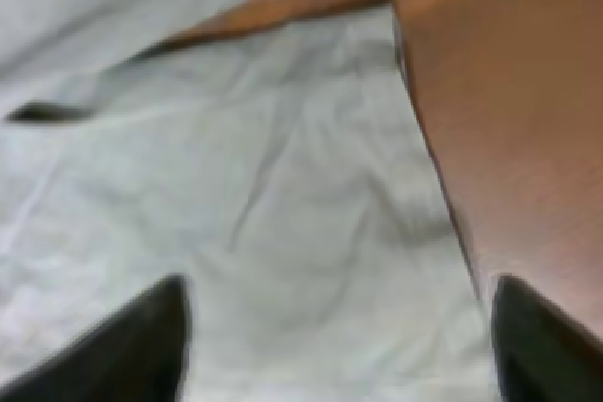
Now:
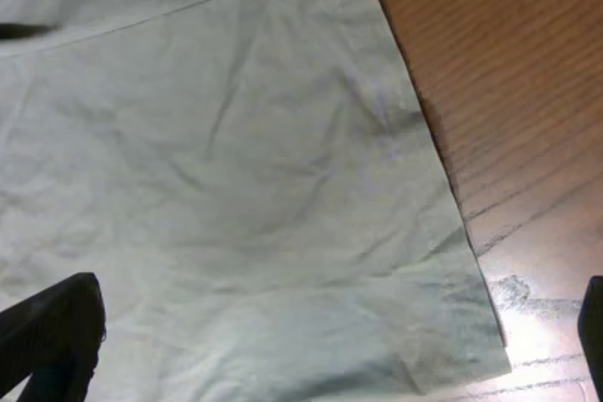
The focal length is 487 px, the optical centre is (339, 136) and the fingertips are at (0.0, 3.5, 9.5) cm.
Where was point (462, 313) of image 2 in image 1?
out of view
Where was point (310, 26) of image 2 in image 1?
[345, 132]
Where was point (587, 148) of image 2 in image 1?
out of view
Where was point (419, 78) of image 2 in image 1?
[451, 188]
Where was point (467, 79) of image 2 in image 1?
[500, 193]
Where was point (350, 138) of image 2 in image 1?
[377, 241]
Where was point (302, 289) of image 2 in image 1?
[320, 388]
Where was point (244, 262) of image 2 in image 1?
[261, 355]
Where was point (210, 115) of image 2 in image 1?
[237, 208]
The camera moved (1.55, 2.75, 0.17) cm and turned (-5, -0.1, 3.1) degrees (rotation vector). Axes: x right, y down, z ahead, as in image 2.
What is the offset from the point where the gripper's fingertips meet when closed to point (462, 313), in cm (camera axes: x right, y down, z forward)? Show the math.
Same point in image 1: out of view, so can't triangulate
Depth ≈ 24.2 cm
Right of the camera = (x - centre x) × depth / focal length = (462 - 339) × 24.2 / 487 = 6.1 cm
Down from the camera = (y - centre y) × depth / focal length = (313 - 136) × 24.2 / 487 = 8.8 cm
From the fingertips = (right, down, depth) - fingertips = (6.1, 8.8, 24.2) - (0.0, 3.5, 9.5) = (6.1, 5.3, 14.7) cm
Between the fingers? no
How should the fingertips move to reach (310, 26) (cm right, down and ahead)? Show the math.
Same point in image 1: (345, 132)
Lens distortion: small
Corrected for the turn = (345, 132) rotated by (5, 0.1, -3.1) degrees = (344, 89)
Shift in y = 89 - 26 = 63 px
Pixels from centre = 89 - 136 = -47 px
Depth = (focal length × move down - pixels from centre × move ahead) / shift = (487 × 2.75 - (-47) × 0.17) / 63 = (1339.25 - (-7.99)) / 63 = 1347.24 / 63 = 21.4 cm
Right of the camera = (x - centre x) × depth / focal length = (310 - 339) × 21.4 / 487 = -1.3 cm
Down from the camera = (y - centre y) × depth / focal length = (26 - 136) × 21.4 / 487 = -4.8 cm
From the fingertips = (right, down, depth) - fingertips = (-1.3, -4.8, 21.4) - (0.0, 3.5, 9.5) = (-1.3, -8.3, 11.9) cm
Between the fingers? no
